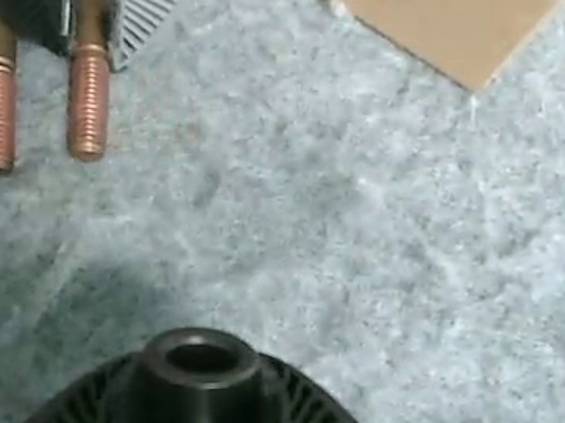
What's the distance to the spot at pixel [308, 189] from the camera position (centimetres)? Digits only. 18.8
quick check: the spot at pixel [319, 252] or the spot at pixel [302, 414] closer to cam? spot at pixel [302, 414]
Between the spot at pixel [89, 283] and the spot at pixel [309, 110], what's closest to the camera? spot at pixel [89, 283]
